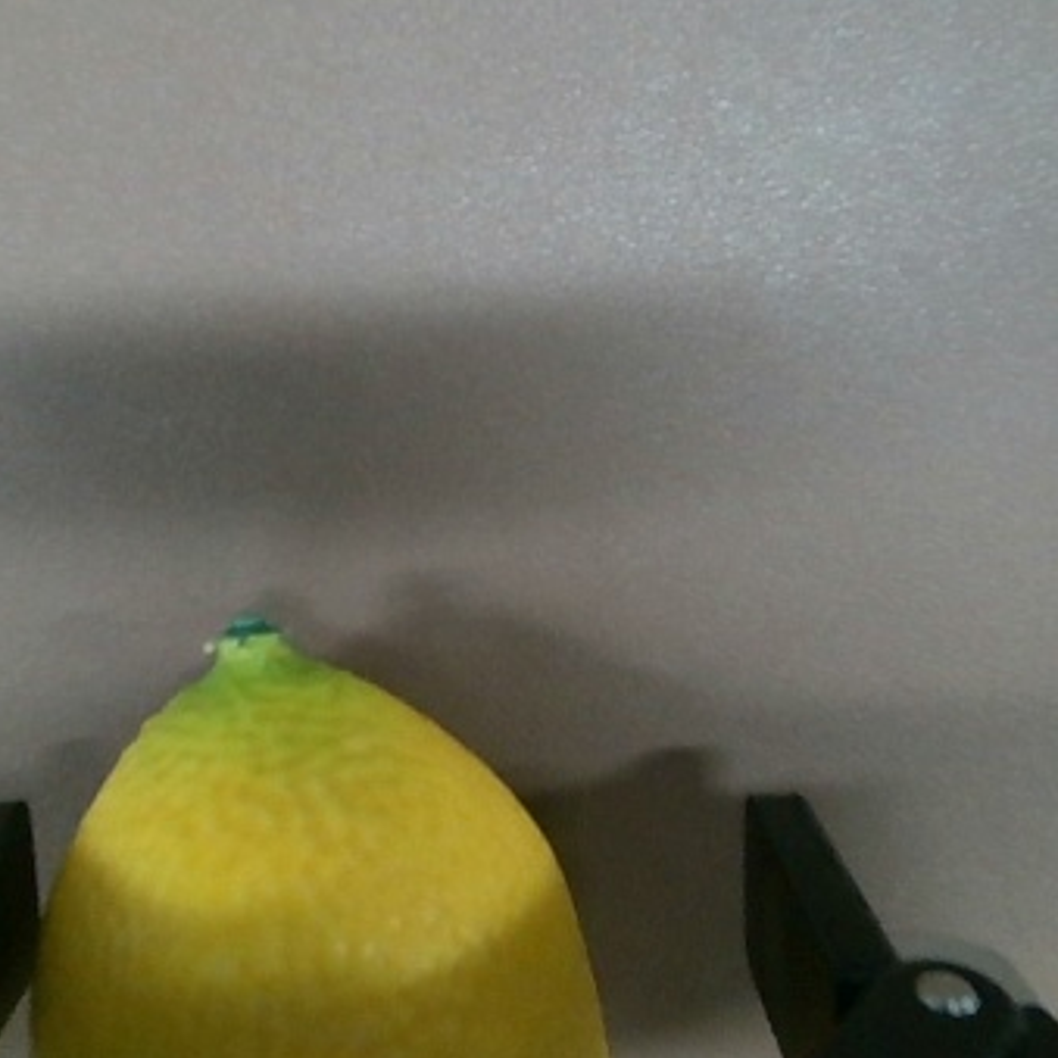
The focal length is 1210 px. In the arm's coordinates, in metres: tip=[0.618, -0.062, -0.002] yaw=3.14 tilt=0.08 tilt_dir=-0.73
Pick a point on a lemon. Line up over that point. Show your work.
Lemon: at (310, 919)
Where the gripper would land: (392, 815)
Offset right in the picture: about -0.002 m
Offset up in the picture: about 0.010 m, after correcting for the viewing angle (in raw pixels, the point is below the landing spot)
Picture right, in the arm's axes = (cos(yaw), sin(yaw)) = (cos(3.14), sin(3.14)) = (-1.000, 0.002)
Picture up, in the arm's axes = (-sin(yaw), cos(yaw)) = (-0.002, -1.000)
Move = offset right * picture right + offset up * picture up = -0.002 * (-1.000, 0.002) + 0.010 * (-0.002, -1.000) = (0.002, -0.010) m
Goal = tip + move = (0.618, -0.062) + (0.002, -0.010) = (0.620, -0.072) m
Length of the move = sqrt(0.002^2 + (-0.010)^2) = 0.010 m
Lined up before the move (within 0.02 m)? 0.010 < 0.02, so yes
